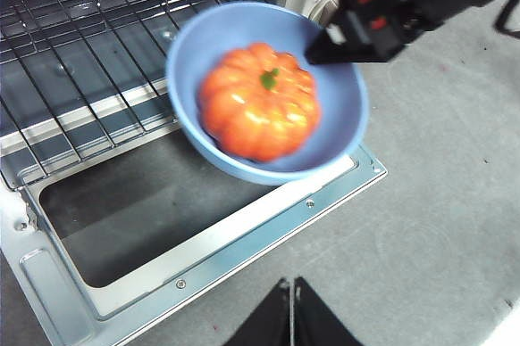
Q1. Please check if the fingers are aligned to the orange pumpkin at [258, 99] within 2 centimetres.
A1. No

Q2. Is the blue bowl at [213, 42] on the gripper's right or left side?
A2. Left

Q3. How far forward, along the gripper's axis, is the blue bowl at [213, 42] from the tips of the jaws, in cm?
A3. About 22.4 centimetres

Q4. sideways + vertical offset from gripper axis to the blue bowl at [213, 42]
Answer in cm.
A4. 6.1 centimetres left; 7.0 centimetres up

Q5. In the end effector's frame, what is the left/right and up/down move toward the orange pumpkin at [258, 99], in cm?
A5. 2.5 centimetres left; 3.3 centimetres up

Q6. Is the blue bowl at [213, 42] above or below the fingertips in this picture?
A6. Above

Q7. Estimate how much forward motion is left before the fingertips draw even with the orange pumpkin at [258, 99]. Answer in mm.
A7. About 185 millimetres

